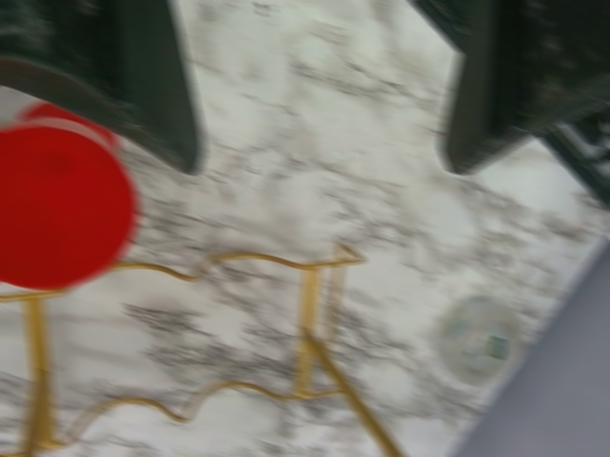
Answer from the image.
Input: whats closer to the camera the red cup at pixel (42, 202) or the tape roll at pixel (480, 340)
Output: The red cup is closer.
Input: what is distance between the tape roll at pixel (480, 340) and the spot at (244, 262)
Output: 0.339 m or so.
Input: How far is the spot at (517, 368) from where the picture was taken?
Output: Looks like 0.751 m.
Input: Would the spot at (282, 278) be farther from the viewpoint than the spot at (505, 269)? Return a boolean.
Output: false
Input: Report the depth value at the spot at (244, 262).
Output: Estimated at 0.470 m.
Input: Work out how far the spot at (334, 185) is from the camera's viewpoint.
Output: It's 0.479 m away.
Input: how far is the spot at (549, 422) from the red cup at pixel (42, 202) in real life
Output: ~0.711 m
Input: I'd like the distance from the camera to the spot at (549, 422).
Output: 0.682 m or so.
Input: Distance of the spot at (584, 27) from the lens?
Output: About 0.074 m.
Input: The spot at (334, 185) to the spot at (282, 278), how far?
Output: I'd say 0.109 m.
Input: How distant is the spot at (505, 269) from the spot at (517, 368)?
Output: I get 0.223 m.
